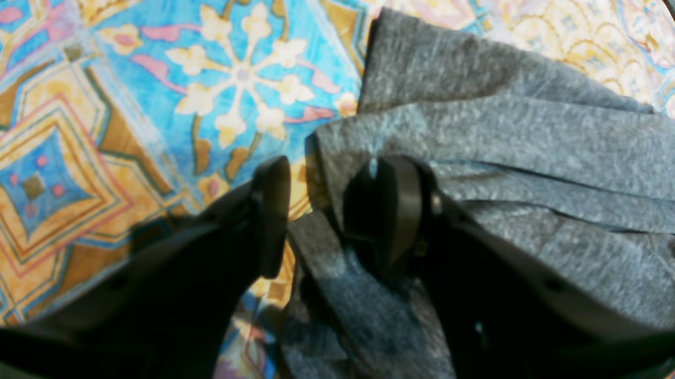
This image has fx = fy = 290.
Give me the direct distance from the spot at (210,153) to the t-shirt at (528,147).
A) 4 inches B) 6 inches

B

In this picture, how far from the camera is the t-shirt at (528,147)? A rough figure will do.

6 inches.

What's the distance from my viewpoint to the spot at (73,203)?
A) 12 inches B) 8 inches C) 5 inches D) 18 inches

C

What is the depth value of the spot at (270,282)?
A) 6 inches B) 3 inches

A

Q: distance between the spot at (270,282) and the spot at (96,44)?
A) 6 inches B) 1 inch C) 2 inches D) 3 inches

A

